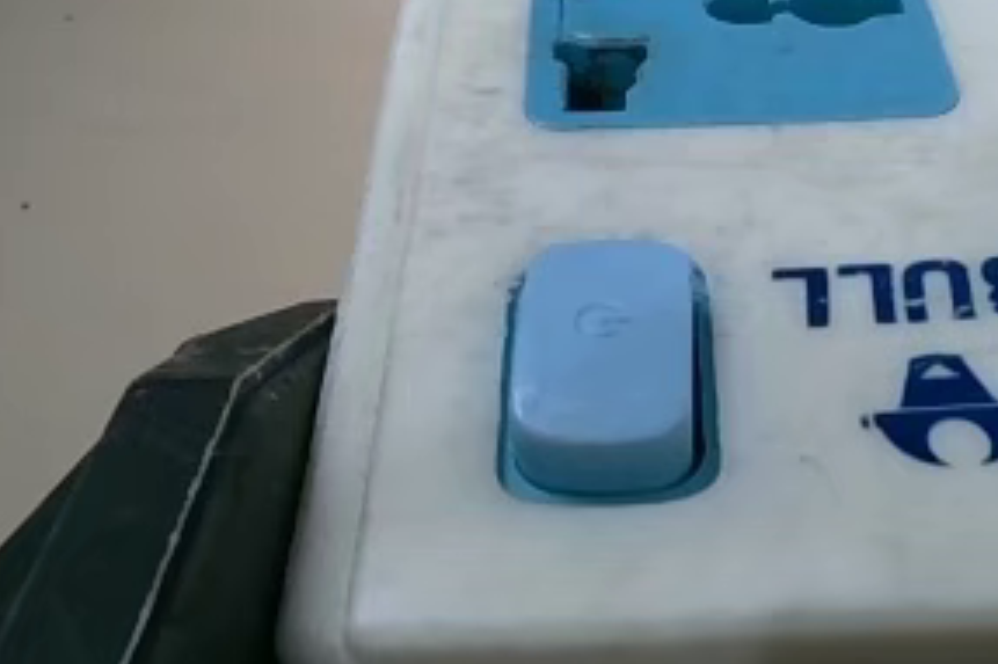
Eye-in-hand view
Prompt: Can I get the width of the blue switch at <603, 356> in centimetres? Round it.
Response: Around 1 cm, I'd say.

Prompt: How far does the blue switch at <603, 356> lie from the point of view of this shot in centimetres? Round it.
Response: I'd estimate 7 cm.

